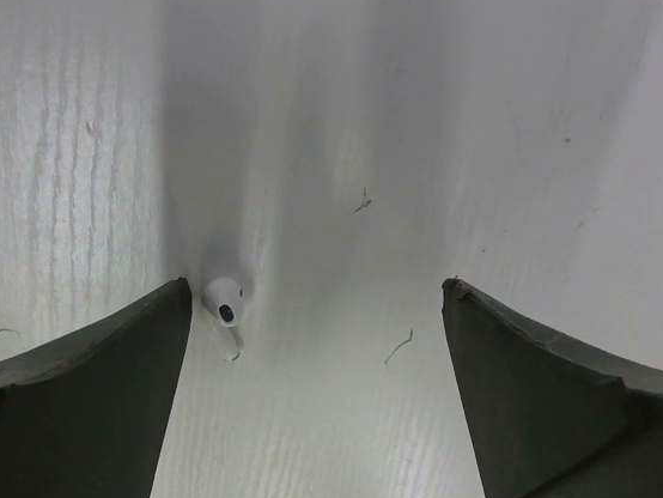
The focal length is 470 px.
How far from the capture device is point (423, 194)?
0.15m

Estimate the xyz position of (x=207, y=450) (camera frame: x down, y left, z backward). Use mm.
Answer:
(77, 47, -178)

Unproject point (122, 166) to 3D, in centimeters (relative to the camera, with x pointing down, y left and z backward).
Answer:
(-2.4, 6.0, -13.2)

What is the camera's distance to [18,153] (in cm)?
12.6

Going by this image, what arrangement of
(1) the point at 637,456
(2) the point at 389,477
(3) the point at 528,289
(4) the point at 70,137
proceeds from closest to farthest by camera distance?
(1) the point at 637,456 < (4) the point at 70,137 < (3) the point at 528,289 < (2) the point at 389,477

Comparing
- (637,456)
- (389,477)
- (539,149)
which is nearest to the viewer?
(637,456)

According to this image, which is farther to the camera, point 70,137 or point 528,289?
point 528,289

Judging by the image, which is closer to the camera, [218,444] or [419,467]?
[218,444]

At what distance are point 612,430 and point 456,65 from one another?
0.11 m

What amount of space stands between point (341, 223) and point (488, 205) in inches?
2.01

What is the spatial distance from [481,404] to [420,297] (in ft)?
0.18

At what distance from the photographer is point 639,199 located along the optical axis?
6.65 inches

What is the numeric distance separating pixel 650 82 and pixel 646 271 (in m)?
0.07

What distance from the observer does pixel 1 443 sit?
61mm

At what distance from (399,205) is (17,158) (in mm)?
113

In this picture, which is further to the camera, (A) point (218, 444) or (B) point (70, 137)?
(A) point (218, 444)

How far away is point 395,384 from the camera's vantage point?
0.18m

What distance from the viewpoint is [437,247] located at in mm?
161

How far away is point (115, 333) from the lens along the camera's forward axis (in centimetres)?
9.7

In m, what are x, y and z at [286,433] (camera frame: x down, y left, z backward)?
(0.071, 0.017, -0.182)

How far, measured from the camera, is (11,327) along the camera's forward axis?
0.475ft

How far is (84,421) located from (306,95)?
98mm

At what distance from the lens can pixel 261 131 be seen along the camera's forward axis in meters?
0.14
